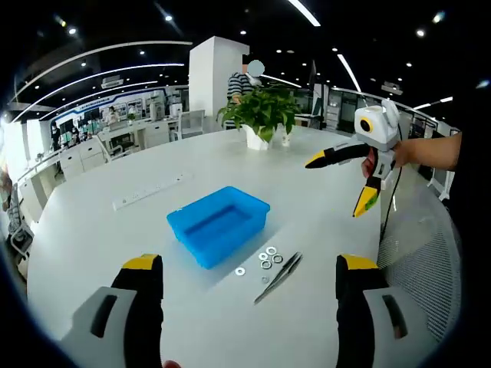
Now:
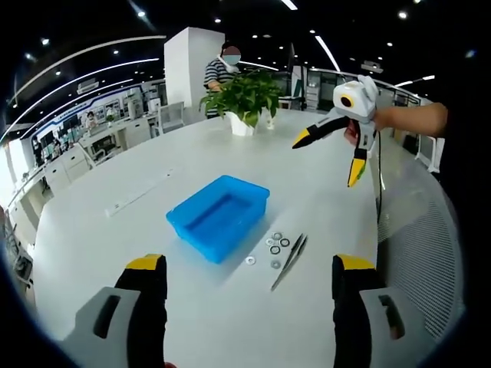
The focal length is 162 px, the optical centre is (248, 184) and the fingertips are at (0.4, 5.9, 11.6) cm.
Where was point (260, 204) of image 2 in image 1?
[259, 218]
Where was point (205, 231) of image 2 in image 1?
[203, 237]
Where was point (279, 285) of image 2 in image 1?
[264, 299]
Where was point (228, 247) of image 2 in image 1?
[221, 255]
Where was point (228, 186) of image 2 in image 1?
[232, 197]
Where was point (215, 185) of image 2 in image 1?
[220, 194]
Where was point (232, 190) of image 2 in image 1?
[235, 201]
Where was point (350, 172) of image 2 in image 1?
[358, 201]
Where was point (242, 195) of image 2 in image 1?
[243, 207]
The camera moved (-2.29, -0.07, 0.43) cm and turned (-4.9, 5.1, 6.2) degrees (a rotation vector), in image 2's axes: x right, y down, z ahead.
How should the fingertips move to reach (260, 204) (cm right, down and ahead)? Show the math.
Match in image 1: (259, 218)
Lens distortion: small
Corrected for the turn = (259, 218) rotated by (4.9, -5.1, -6.2) degrees = (247, 203)
Disparity in x = 247 − 260 = -13 px
Pixels from centre = 247 − 248 = -1 px
Depth = (focal length × move right − pixels from centre × move ahead) / disparity = (162 × (-2.29) − (-1) × 0.43) / (-13) = (-370.98 − (-0.43)) / (-13) = -370.55 / (-13) = 28.5 cm
Right of the camera = (x − centre x) × depth / focal length = (260 − 248) × 28.5 / 162 = 2.1 cm
Down from the camera = (y − centre y) × depth / focal length = (204 − 184) × 28.5 / 162 = 3.5 cm
From the fingertips = (right, down, depth) − fingertips = (2.1, 3.5, 28.5) − (0.4, 5.9, 11.6) = (1.7, -2.4, 16.9) cm
Between the fingers? no
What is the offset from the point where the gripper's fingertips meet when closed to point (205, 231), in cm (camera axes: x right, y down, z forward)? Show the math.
Match in image 1: (203, 237)
Lens distortion: too large to triangulate
Depth by eye ≈ 29.0 cm
Right of the camera ≈ -8.0 cm
Down from the camera ≈ 8.9 cm
From the fingertips = (right, down, depth) − fingertips = (-8.0, 8.9, 29.0) − (0.4, 5.9, 11.6) = (-8.4, 3.0, 17.4) cm
Between the fingers? no
